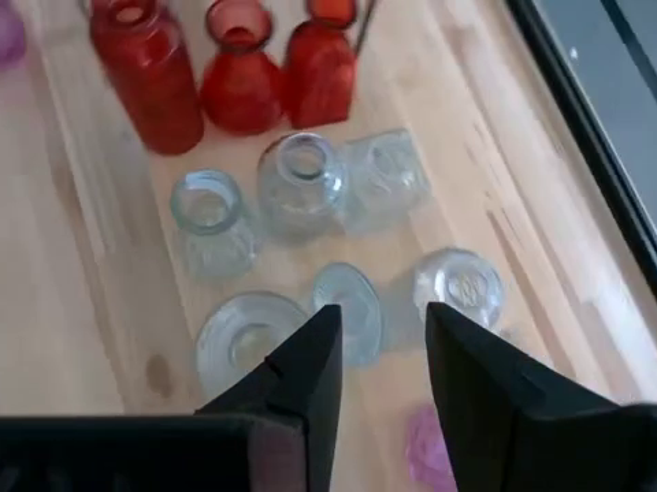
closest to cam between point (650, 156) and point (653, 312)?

point (653, 312)

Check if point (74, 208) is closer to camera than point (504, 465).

no

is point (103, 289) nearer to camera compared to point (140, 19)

no

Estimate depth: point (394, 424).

roughly 33.2 cm

